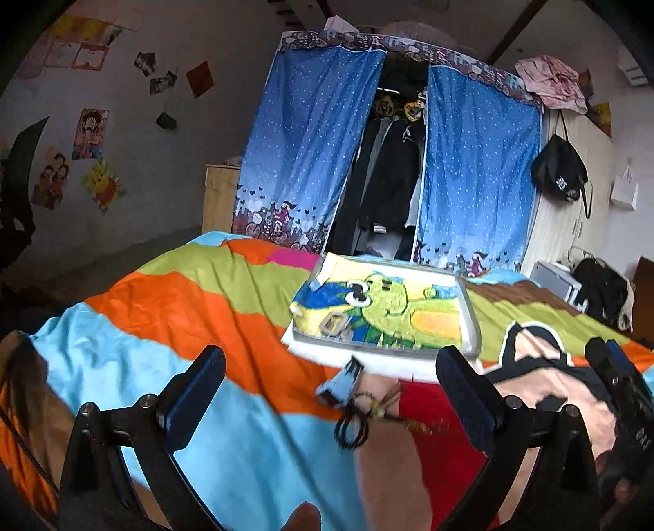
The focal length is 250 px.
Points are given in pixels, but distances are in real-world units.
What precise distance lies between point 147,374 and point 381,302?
0.456 meters

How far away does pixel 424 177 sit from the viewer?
1088 mm

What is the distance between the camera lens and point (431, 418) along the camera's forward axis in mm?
329

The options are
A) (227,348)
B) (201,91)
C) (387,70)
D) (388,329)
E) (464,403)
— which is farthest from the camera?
(201,91)

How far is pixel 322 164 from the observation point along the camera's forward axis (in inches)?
46.03

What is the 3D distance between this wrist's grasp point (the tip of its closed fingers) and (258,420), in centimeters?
21.1

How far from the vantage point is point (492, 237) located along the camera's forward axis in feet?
3.502

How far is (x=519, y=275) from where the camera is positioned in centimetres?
74.0

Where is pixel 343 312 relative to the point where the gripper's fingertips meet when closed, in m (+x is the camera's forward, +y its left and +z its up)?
(0.367, -0.030, -0.040)

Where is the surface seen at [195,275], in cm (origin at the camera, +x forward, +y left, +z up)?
(50.2, 29.3, -0.1)

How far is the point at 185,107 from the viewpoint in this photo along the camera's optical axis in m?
1.644

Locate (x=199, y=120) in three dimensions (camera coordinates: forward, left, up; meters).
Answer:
(1.881, 1.271, 1.526)

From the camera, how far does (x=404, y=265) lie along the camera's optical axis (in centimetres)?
59.5

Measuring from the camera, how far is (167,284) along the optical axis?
1.472 feet

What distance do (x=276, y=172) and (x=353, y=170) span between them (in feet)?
1.372

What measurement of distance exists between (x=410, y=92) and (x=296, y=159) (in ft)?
2.327

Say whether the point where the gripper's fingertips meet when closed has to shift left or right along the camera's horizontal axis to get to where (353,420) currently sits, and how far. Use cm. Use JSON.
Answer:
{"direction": "right", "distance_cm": 3.4}

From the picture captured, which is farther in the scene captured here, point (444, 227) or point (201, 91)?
point (201, 91)

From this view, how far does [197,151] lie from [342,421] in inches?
102.73

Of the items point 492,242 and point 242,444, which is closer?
point 242,444

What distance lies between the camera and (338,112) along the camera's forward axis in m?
1.064

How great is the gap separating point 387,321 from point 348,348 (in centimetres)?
11.3

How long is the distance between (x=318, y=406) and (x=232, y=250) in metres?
0.545

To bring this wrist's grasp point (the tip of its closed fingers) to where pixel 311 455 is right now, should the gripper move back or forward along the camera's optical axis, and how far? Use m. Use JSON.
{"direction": "forward", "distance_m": 0.108}

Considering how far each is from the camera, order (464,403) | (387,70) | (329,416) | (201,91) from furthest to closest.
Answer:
(201,91), (387,70), (329,416), (464,403)

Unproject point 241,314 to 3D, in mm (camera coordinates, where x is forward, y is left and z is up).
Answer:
(468, 171, -77)

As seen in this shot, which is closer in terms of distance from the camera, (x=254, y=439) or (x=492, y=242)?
(x=254, y=439)
